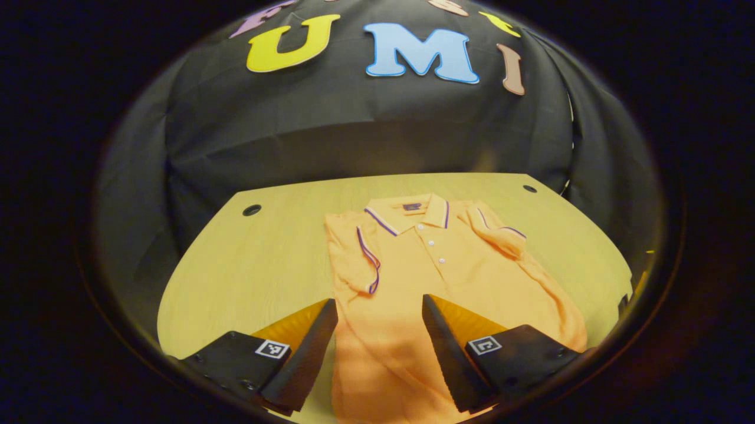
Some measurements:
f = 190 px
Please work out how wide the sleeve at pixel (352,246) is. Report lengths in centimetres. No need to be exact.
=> Best guess: 8 centimetres.
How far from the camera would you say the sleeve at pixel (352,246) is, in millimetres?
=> Its depth is about 294 millimetres.
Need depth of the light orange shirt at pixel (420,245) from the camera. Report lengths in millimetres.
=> Looks like 306 millimetres.
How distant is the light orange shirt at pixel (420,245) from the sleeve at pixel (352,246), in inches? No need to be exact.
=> My estimate is 4 inches.
